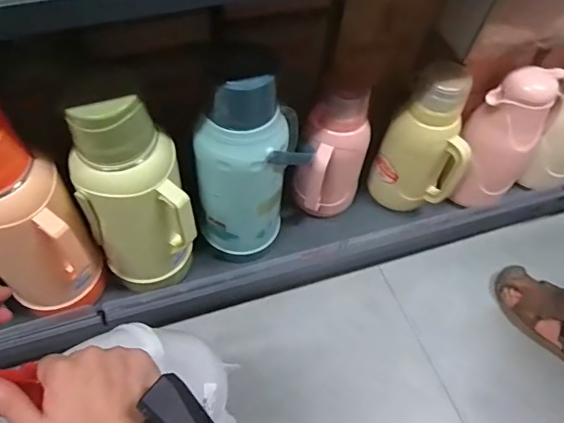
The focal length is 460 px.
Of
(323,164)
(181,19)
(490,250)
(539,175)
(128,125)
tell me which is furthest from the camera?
(490,250)

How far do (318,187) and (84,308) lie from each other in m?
0.441

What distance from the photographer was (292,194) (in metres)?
0.869

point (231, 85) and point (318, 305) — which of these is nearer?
point (231, 85)

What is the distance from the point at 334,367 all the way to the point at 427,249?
0.332 meters

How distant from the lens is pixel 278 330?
3.065ft

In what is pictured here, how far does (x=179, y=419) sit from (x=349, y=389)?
653mm

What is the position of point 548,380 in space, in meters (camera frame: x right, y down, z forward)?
(0.483, 0.308, 0.873)

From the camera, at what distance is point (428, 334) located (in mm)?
953

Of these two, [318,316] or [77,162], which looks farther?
[318,316]

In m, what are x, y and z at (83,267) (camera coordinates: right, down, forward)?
(-0.299, 0.084, 0.671)

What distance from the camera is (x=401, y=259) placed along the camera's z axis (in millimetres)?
1032

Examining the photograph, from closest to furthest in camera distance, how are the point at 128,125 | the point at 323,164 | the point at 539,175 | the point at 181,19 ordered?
1. the point at 128,125
2. the point at 181,19
3. the point at 323,164
4. the point at 539,175

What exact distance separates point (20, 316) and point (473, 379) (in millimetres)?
813

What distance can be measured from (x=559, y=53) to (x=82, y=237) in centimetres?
88.0

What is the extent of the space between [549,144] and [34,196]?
888 mm

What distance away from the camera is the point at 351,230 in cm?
93.6

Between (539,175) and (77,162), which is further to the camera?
(539,175)

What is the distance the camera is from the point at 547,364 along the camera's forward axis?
34.89 inches

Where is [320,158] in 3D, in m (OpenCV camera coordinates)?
(0.062, -0.087, 0.754)

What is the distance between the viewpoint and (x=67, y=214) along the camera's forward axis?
618 millimetres

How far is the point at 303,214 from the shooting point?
2.985 feet

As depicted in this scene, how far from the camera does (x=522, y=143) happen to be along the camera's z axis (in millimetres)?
831
